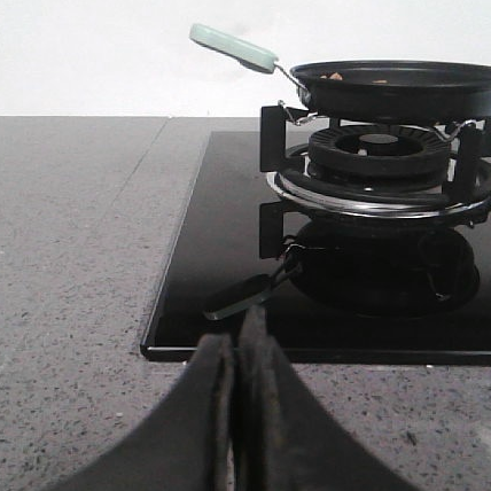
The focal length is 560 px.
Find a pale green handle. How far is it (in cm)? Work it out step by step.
Pixel: (255, 57)
Edges: (190, 31), (275, 66)
Size in the image = √((275 − 190)² + (66 − 31)²) = 92 px
Physical size ≈ 6.3 cm
Distance = focal length × physical size ÷ size in the image = 560 × 6.3 ÷ 92 = 38.3 cm
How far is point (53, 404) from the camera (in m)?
0.225
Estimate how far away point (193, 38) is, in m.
0.386
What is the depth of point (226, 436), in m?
0.091
